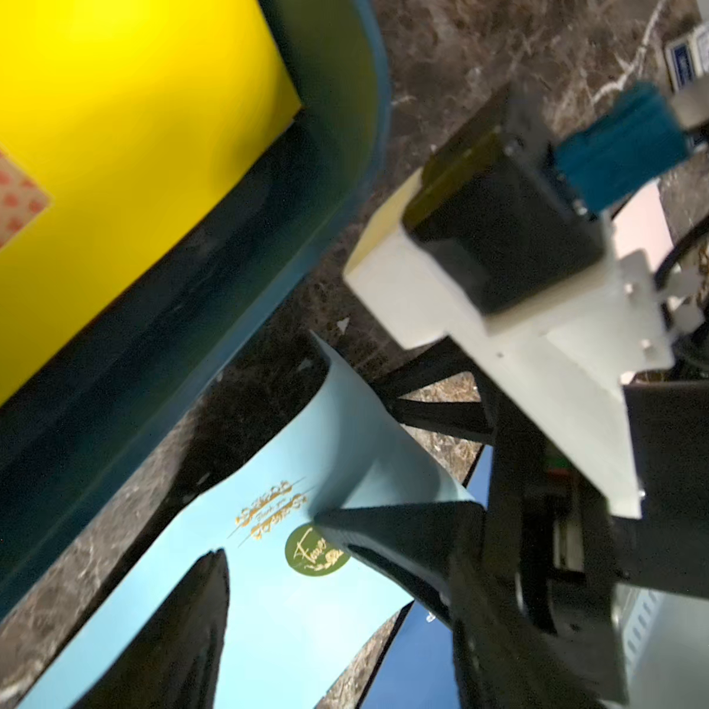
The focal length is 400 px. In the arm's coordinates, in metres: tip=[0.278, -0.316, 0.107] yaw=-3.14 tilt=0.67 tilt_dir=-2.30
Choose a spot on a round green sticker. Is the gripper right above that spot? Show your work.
Round green sticker: pixel (313, 557)
Going straight down, the gripper lands at: (244, 479)
Error right in the picture ≈ 0.035 m
Error up in the picture ≈ -0.041 m
Picture right, in the arm's axes = (cos(yaw), sin(yaw)) = (cos(-3.14), sin(-3.14)) = (-1.000, -0.002)
Picture up, in the arm's axes = (-sin(yaw), cos(yaw)) = (0.002, -1.000)
Move = error right × picture right + error up × picture up = 0.035 × (-1.000, -0.002) + (-0.041) × (0.002, -1.000) = (-0.035, 0.041) m
Goal = tip + move = (0.278, -0.316) + (-0.035, 0.041) = (0.243, -0.275) m
Distance to move = √((-0.035)² + 0.041²) = 0.054 m
Lined up (within 0.02 m)? 0.054 ≥ 0.02, so no
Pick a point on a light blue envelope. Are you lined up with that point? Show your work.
Light blue envelope: pixel (305, 609)
Going straight down, the gripper lands at: (244, 479)
Error right in the picture ≈ 0.034 m
Error up in the picture ≈ -0.067 m
Picture right, in the arm's axes = (cos(yaw), sin(yaw)) = (cos(-3.14), sin(-3.14)) = (-1.000, -0.002)
Picture up, in the arm's axes = (-sin(yaw), cos(yaw)) = (0.002, -1.000)
Move = error right × picture right + error up × picture up = 0.034 × (-1.000, -0.002) + (-0.067) × (0.002, -1.000) = (-0.034, 0.067) m
Goal = tip + move = (0.278, -0.316) + (-0.034, 0.067) = (0.244, -0.249) m
Distance to move = √((-0.034)² + 0.067²) = 0.075 m
Lined up (within 0.02 m)? 0.075 ≥ 0.02, so no
